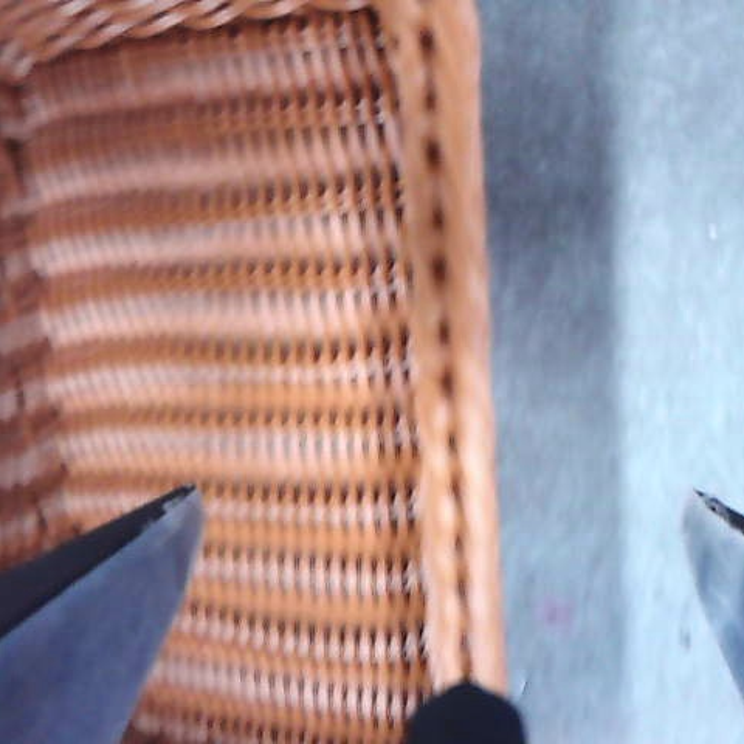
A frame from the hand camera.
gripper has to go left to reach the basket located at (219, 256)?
yes
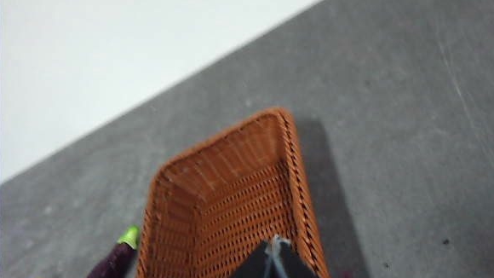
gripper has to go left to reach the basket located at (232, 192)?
yes
